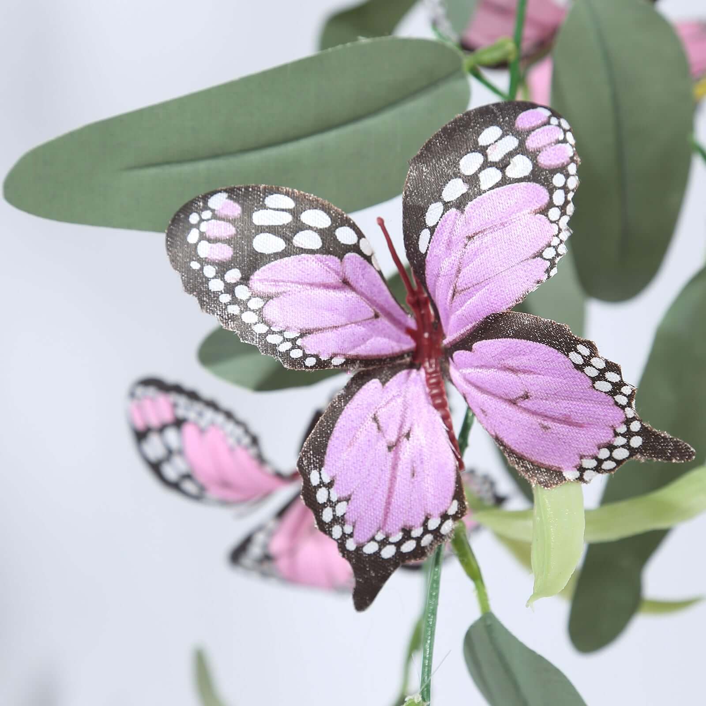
Side to side, the width of the purple butterfly wing near (287, 277) is about 2.1cm.
To grasp the butterfly lower wing near (553, 400), the gripper must open about 1.9cm.
Looking through the camera, the pink butterfly near (449, 332) is about 16.1cm away.
